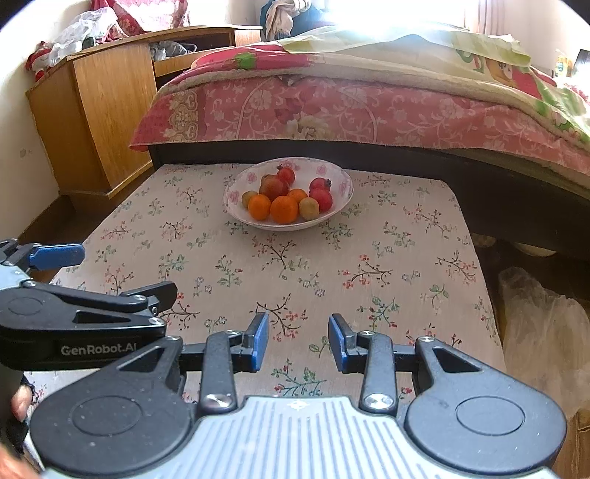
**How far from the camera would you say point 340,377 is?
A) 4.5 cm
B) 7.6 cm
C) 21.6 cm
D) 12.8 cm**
C

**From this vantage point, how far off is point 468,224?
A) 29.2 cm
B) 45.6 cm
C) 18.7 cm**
B

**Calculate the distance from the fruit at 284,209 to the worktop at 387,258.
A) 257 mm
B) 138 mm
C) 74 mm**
B

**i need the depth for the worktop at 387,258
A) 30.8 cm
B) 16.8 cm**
A

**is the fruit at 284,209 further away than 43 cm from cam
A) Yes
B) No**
B

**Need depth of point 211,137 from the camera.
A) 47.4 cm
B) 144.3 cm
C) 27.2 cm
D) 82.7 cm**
A

